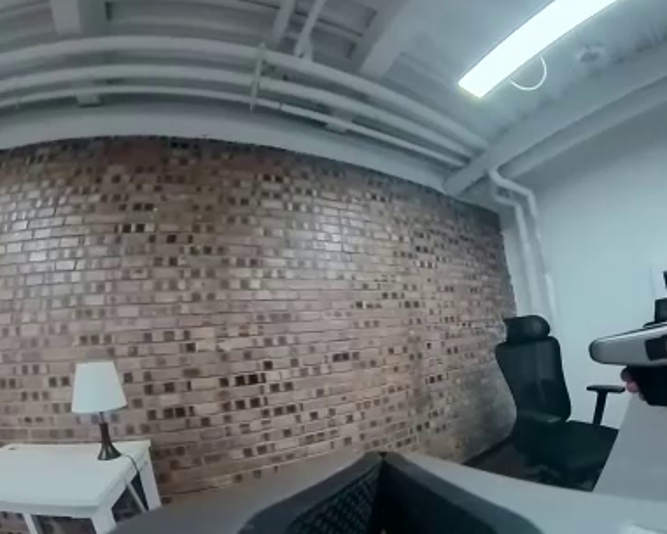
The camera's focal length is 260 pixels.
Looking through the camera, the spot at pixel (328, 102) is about 1.57m away.
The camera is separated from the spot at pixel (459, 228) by 2.25m.
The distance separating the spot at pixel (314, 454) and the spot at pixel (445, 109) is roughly 2.75m.
